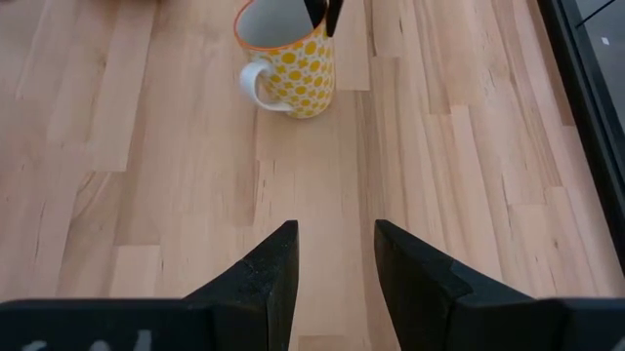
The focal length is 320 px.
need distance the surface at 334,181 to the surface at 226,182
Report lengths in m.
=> I get 0.117 metres.
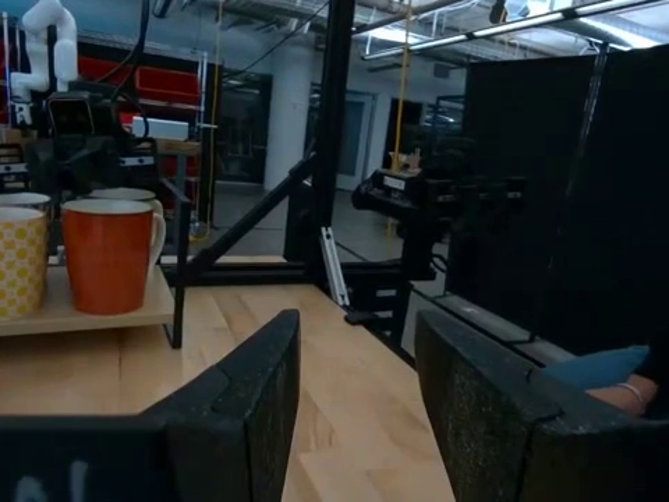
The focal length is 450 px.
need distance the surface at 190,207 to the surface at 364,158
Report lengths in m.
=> I get 4.199 metres.
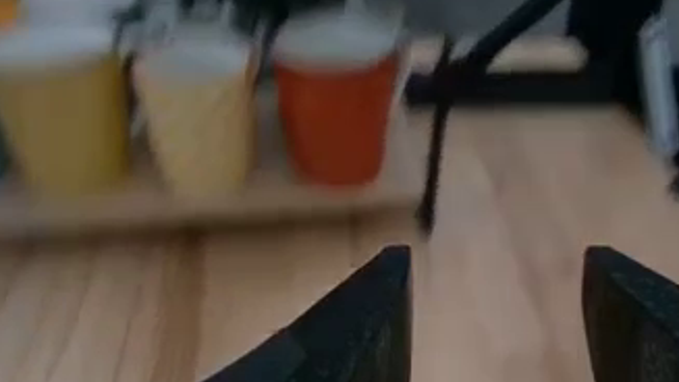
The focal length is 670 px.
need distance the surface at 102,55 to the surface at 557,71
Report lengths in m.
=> I get 0.527 metres.
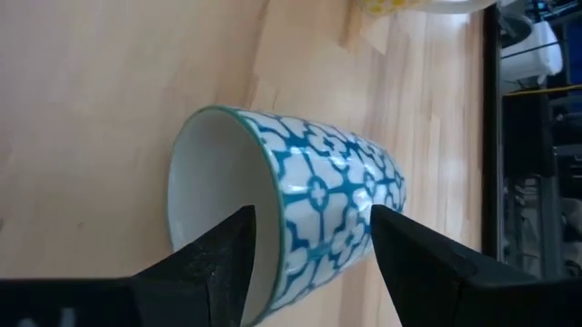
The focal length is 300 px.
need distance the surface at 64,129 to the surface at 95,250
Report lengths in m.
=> I get 0.053 metres.
